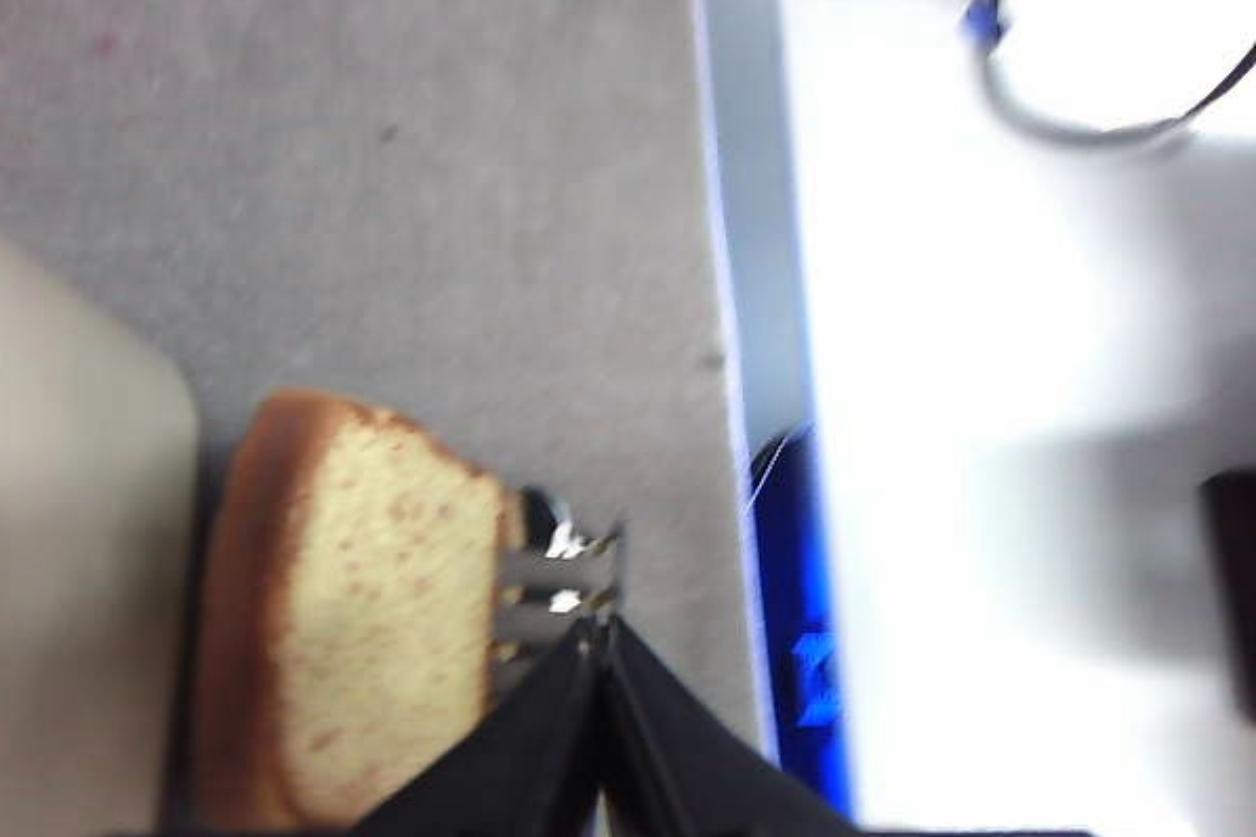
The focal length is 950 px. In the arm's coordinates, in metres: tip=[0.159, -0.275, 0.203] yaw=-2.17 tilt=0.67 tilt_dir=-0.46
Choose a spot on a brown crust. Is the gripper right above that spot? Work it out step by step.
Brown crust: at (238, 777)
Going straight down, the gripper lands at: (665, 709)
Error right in the picture ≈ -0.086 m
Error up in the picture ≈ -0.018 m
Picture right, in the arm's axes = (cos(yaw), sin(yaw)) = (cos(-2.17), sin(-2.17)) = (-0.564, -0.826)
Picture up, in the arm's axes = (-sin(yaw), cos(yaw)) = (0.826, -0.564)
Move = error right × picture right + error up × picture up = -0.086 × (-0.564, -0.826) + (-0.018) × (0.826, -0.564) = (0.034, 0.081) m
New position = tip + move = (0.159, -0.275) + (0.034, 0.081) = (0.193, -0.194) m
Length of the move = √(0.034² + 0.081²) = 0.088 m
Lined up (within 0.02 m)? 0.088 ≥ 0.02, so no
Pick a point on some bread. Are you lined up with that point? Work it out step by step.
Bread: at (346, 625)
Going straight down, the gripper lands at: (665, 709)
Error right in the picture ≈ -0.069 m
Error up in the picture ≈ 0.014 m
Picture right, in the arm's axes = (cos(yaw), sin(yaw)) = (cos(-2.17), sin(-2.17)) = (-0.564, -0.826)
Picture up, in the arm's axes = (-sin(yaw), cos(yaw)) = (0.826, -0.564)
Move = error right × picture right + error up × picture up = -0.069 × (-0.564, -0.826) + 0.014 × (0.826, -0.564) = (0.050, 0.049) m
New position = tip + move = (0.159, -0.275) + (0.050, 0.049) = (0.209, -0.226) m
Length of the move = √(0.050² + 0.049²) = 0.070 m
Lined up (within 0.02 m)? 0.070 ≥ 0.02, so no
